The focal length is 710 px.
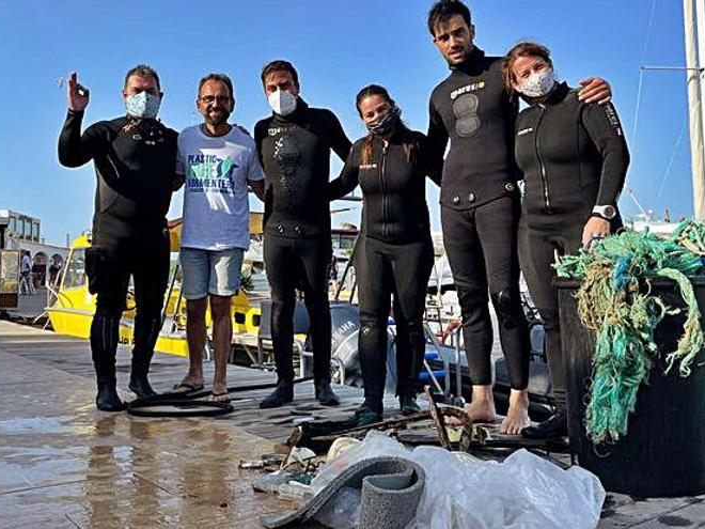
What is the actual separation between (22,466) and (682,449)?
2322 mm

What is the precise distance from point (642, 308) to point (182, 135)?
2.80m

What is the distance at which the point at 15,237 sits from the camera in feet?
91.1

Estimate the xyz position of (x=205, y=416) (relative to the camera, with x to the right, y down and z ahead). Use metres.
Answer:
(-0.76, 0.79, 3.66)

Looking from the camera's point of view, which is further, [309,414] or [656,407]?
[309,414]

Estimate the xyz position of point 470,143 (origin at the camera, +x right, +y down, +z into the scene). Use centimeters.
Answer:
(55, -56, 338)

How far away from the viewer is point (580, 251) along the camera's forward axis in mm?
2622

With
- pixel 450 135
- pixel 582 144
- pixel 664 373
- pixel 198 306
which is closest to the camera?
pixel 664 373

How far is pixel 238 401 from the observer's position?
419 cm

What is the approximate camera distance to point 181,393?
4061 mm

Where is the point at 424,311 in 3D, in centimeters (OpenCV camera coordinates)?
(38, 25, 387)

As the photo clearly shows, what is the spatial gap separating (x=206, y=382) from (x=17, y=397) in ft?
4.01

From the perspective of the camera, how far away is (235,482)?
245cm

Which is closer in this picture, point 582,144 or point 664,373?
point 664,373

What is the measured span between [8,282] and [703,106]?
1508 centimetres

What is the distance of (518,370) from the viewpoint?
333 cm

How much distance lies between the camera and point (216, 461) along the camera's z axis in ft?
9.02

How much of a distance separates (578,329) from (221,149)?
2.35 m

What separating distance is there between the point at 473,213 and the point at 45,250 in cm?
3300

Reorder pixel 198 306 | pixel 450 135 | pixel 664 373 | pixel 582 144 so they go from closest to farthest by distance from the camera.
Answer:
pixel 664 373, pixel 582 144, pixel 450 135, pixel 198 306

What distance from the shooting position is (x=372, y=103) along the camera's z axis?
3.67m

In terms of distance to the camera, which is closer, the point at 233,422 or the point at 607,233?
the point at 607,233

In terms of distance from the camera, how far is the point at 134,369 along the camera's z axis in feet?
13.8
